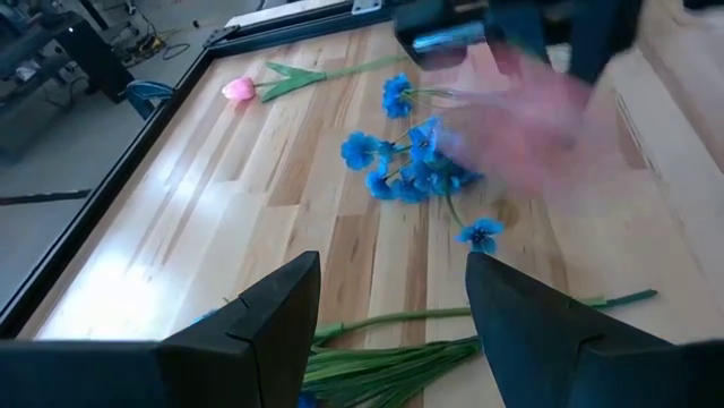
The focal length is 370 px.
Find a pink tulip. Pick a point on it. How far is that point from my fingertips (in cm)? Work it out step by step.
Where the fingertips would meet: pixel (398, 271), depth ~ 11.0 cm
Pink tulip: pixel (240, 91), depth ~ 53.9 cm
Ahead = object depth - fingertip depth = 53.9 - 11.0 = 42.9 cm
Right of the fingertips ~ -19.3 cm
Down from the fingertips ~ -19.0 cm
Straight-line distance = sqrt(ahead**2 + right**2 + down**2) = sqrt(42.9**2 + (-19.3)**2 + (-19.0)**2) = 50.7 cm
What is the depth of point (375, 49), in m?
0.546
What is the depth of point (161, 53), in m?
3.460
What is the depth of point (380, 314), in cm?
27.7
